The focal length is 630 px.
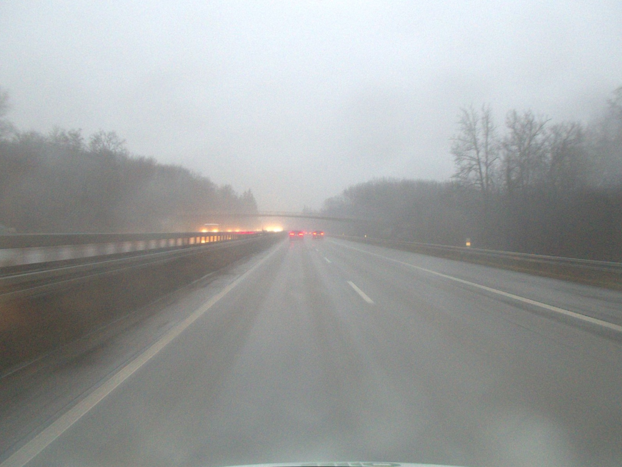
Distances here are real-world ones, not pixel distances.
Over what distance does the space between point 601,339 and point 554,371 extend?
2640mm

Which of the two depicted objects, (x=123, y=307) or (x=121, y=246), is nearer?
(x=123, y=307)

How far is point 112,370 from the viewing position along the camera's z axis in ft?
22.1

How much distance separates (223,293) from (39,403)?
9608 mm

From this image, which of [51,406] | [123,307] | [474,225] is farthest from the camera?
[474,225]

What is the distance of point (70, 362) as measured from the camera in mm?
7495

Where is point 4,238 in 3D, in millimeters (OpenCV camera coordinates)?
(-3971, 67, 8182)

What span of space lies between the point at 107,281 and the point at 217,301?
148 inches

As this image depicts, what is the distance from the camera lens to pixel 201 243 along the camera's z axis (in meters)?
26.5

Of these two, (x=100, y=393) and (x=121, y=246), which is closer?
(x=100, y=393)

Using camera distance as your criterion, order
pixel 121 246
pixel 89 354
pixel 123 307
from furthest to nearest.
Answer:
pixel 121 246
pixel 123 307
pixel 89 354

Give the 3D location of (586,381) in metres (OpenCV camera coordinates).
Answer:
(2.83, 1.45, 6.44)

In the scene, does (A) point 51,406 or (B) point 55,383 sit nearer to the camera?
(A) point 51,406

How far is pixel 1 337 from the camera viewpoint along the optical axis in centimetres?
677

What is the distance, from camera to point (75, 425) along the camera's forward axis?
16.4ft

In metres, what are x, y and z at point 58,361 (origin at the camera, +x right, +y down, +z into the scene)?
(-2.87, 1.39, 7.18)

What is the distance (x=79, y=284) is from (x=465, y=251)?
30.0m

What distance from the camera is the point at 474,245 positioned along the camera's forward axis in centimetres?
3688

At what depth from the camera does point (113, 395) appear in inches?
236

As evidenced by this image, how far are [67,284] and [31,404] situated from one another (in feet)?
13.5

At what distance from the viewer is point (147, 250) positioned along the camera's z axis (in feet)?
56.5

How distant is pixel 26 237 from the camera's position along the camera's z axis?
29.7ft

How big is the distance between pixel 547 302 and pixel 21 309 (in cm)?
1071
